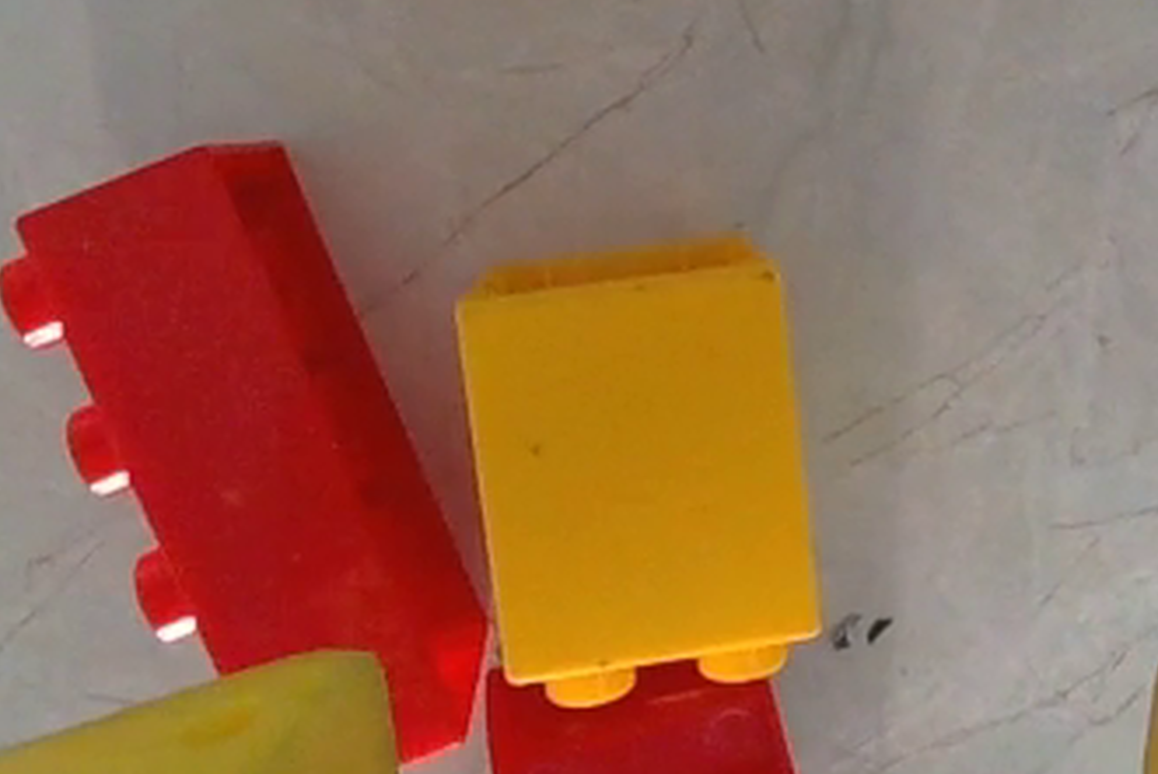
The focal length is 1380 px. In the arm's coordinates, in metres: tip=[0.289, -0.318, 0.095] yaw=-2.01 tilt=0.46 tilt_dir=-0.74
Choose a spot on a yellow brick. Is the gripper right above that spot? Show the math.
Yellow brick: pixel (634, 460)
Spot straight below the gripper: (705, 559)
Offset right in the image ≈ -0.007 m
Offset up in the image ≈ 0.010 m
Image right, in the arm's axes = (cos(yaw), sin(yaw)) = (cos(-2.01), sin(-2.01)) = (-0.425, -0.905)
Image up, in the arm's axes = (-sin(yaw), cos(yaw)) = (0.905, -0.425)
Move = offset right × image right + offset up × image up = -0.007 × (-0.425, -0.905) + 0.010 × (0.905, -0.425) = (0.012, 0.002) m
New position = tip + move = (0.289, -0.318) + (0.012, 0.002) = (0.301, -0.316) m
Length of the move = √(0.012² + 0.002²) = 0.012 m
Lined up (within 0.02 m)? 0.012 < 0.02, so yes
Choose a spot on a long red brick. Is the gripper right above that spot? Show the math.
Long red brick: pixel (236, 432)
Spot straight below the gripper: (705, 559)
Offset right in the image ≈ -0.045 m
Offset up in the image ≈ 0.014 m
Image right, in the arm's axes = (cos(yaw), sin(yaw)) = (cos(-2.01), sin(-2.01)) = (-0.425, -0.905)
Image up, in the arm's axes = (-sin(yaw), cos(yaw)) = (0.905, -0.425)
Move = offset right × image right + offset up × image up = -0.045 × (-0.425, -0.905) + 0.014 × (0.905, -0.425) = (0.032, 0.035) m
New position = tip + move = (0.289, -0.318) + (0.032, 0.035) = (0.321, -0.283) m
Length of the move = √(0.032² + 0.035²) = 0.047 m
Lined up (within 0.02 m)? 0.047 ≥ 0.02, so no
